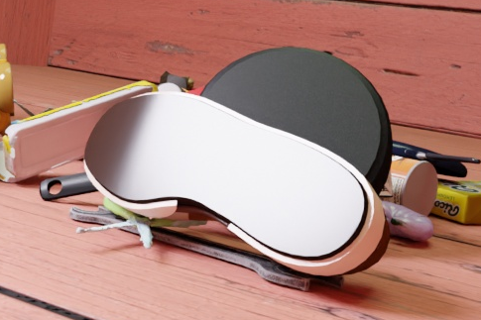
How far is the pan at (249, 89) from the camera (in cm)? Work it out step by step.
Edges: (40, 184), (387, 175)
True size parallel to the image plane: about 34.3 cm
Size in pixels = sqrt((387 - 40)^2 + (184 - 175)^2) = 347 px
Focal length: about 910 px
Distance = focal length * true size / size in pixels = 910 * 34.3 / 347 = 90.0 cm
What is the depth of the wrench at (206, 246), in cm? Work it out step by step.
Edges: (69, 209), (338, 287)
True size parallel to the image plane: about 24.2 cm
Size in pixels = sqrt((338 - 69)^2 + (287 - 209)^2) = 280 px
Distance = focal length * true size / size in pixels = 910 * 24.2 / 280 = 78.7 cm
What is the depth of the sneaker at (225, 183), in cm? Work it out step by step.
Edges: (92, 129), (389, 237)
True size parallel to the image plane: about 27.0 cm
Size in pixels = sqrt((389 - 92)^2 + (237 - 129)^2) = 316 px
Distance = focal length * true size / size in pixels = 910 * 27.0 / 316 = 77.8 cm
